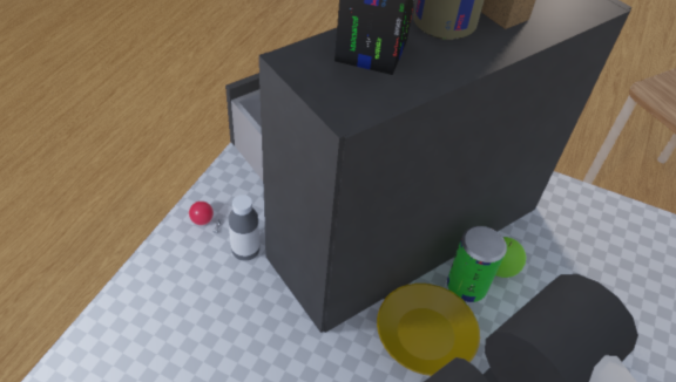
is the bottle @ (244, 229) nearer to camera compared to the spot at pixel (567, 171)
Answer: Yes
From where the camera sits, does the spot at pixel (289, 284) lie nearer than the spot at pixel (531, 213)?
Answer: Yes
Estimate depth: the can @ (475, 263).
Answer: 36.3 in
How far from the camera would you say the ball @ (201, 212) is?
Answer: 40.9 in
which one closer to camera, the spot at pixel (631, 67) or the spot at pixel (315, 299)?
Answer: The spot at pixel (315, 299)
